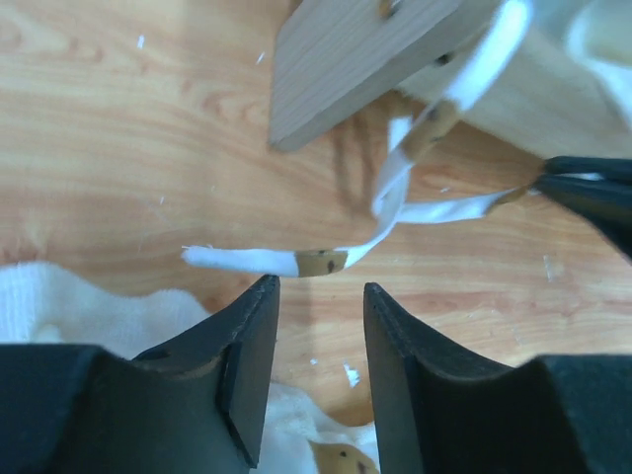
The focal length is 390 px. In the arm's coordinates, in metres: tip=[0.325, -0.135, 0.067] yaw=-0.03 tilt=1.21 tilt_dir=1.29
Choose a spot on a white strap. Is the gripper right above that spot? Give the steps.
White strap: at (411, 140)
Where the gripper would land: (256, 300)
Gap right in the image ≈ 0.031 m
Gap up in the image ≈ 0.064 m
Image right, in the arm's axes = (cos(yaw), sin(yaw)) = (cos(-0.03), sin(-0.03)) = (1.000, -0.030)
Image up, in the arm's axes = (-sin(yaw), cos(yaw)) = (0.030, 1.000)
Move = gap right · image right + gap up · image up = 0.031 · (1.000, -0.030) + 0.064 · (0.030, 1.000) = (0.033, 0.063) m
Goal = tip + move = (0.325, -0.135) + (0.033, 0.063) = (0.358, -0.072) m
Length of the move = √(0.033² + 0.063²) = 0.071 m
Lined up (within 0.02 m)? 0.071 ≥ 0.02, so no
